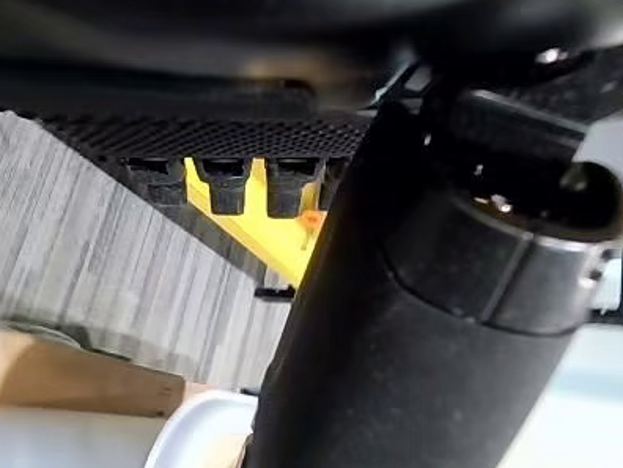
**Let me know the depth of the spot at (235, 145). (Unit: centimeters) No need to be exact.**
It's about 9 cm away.

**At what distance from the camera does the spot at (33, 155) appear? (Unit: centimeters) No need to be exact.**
It's roughly 67 cm from the lens.

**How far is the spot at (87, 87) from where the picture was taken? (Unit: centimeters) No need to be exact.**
Depth: 6 cm.

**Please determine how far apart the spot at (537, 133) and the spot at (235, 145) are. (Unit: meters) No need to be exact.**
About 0.05 m.

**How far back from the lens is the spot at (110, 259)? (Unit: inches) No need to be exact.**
The spot at (110, 259) sits about 31 in away.

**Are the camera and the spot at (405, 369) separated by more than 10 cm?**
no

